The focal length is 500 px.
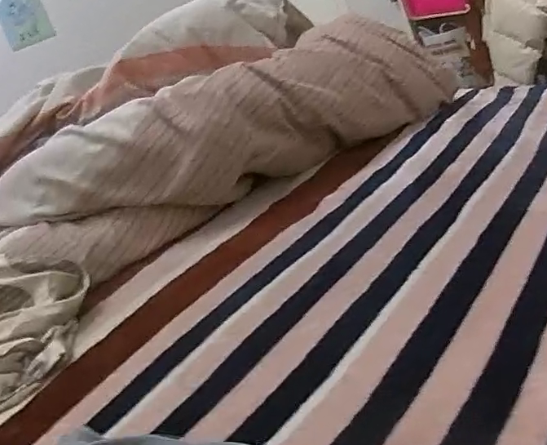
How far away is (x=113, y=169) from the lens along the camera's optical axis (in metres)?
0.651

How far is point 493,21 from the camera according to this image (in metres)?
1.495

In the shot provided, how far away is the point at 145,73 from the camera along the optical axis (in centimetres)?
74.0

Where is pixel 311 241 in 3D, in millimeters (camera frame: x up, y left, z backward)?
(-21, -44, -577)

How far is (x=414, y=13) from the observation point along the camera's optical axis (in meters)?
2.377

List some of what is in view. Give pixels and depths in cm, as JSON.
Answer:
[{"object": "striped blanket", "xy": [406, 300], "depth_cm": 41.2}]

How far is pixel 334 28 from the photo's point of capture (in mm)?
797

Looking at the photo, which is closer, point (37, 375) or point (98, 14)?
point (37, 375)

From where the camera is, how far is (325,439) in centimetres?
30.0

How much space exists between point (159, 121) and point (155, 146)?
37 millimetres

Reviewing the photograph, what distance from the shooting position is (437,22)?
7.629 feet

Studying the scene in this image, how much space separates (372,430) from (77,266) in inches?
17.10

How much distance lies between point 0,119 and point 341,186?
57.7cm

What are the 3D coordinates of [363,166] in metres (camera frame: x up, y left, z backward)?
(0.086, -0.134, -0.744)

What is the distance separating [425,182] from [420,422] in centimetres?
40.1

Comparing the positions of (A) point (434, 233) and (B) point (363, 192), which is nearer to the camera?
(A) point (434, 233)

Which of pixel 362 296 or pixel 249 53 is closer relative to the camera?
pixel 362 296

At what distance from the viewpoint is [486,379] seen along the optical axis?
0.985ft
